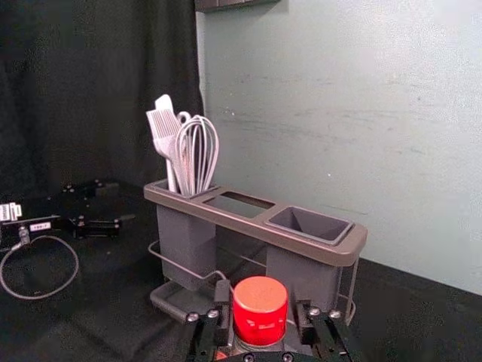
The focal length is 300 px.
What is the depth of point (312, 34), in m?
0.72
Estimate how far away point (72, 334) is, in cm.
33.6
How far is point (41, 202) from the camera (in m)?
0.38
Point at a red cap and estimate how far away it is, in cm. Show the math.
Position in the image: (260, 305)
Edges: (260, 276), (260, 345)
Size in the image = 345 - 276 = 69 px
Physical size ≈ 3.4 cm
Distance from the camera = focal length * physical size / size in the image = 300 * 3.4 / 69 = 14.8 cm
